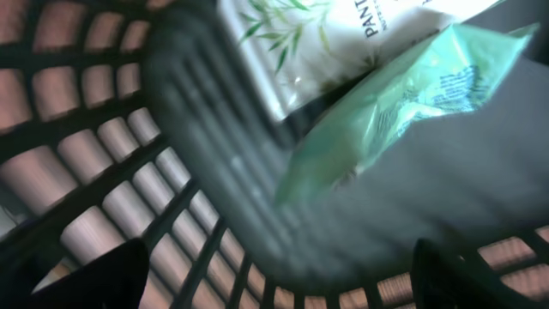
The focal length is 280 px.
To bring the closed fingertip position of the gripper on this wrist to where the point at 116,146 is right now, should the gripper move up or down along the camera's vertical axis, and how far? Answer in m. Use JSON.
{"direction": "up", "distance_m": 0.039}

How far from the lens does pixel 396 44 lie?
0.139 m

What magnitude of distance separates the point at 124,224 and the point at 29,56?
7.9 cm

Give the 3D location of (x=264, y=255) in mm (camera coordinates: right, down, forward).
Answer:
(-9, 79, 221)

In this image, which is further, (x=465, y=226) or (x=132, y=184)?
(x=465, y=226)

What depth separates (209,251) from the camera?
176 millimetres

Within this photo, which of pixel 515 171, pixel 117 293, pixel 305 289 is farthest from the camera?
pixel 305 289

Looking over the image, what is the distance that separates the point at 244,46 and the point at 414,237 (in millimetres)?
181

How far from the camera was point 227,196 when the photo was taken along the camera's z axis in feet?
0.679

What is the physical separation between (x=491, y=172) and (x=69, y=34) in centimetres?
24.9

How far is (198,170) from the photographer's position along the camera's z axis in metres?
0.196

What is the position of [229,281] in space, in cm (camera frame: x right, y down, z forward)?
(-3.0, 8.2, 18.1)

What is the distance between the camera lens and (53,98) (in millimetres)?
117

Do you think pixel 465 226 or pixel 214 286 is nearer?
pixel 214 286

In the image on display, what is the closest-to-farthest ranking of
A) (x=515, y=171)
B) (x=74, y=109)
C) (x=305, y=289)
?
(x=74, y=109)
(x=515, y=171)
(x=305, y=289)

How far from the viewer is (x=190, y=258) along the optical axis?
159 mm

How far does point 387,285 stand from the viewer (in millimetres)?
202

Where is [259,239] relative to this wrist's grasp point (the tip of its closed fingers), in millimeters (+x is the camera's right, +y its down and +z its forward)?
(-12, 32, 123)

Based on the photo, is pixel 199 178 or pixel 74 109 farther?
pixel 199 178

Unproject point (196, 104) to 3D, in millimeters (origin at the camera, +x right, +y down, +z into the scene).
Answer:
(-53, -35, 188)

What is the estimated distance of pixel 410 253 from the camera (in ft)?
0.276

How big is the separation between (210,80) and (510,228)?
22.6cm

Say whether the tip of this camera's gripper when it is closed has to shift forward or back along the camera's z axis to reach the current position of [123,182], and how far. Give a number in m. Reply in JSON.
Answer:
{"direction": "forward", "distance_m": 0.045}

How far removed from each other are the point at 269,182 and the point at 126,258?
0.130 metres

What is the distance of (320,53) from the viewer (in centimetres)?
15.0

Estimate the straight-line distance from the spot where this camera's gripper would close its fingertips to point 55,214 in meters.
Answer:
0.086

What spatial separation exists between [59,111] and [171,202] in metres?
0.073
